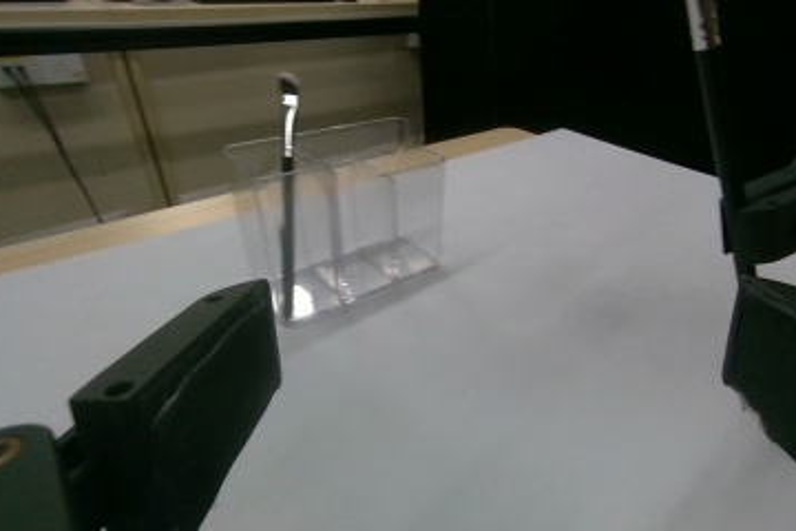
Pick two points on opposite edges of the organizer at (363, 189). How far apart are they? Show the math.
True span ≈ 11.3 cm
Edges: (327, 128), (367, 292)
Apparent span = √((367 - 327)² + (292 - 128)²) = 169 px
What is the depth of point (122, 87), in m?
1.21
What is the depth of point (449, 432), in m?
0.24
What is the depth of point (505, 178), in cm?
52.3
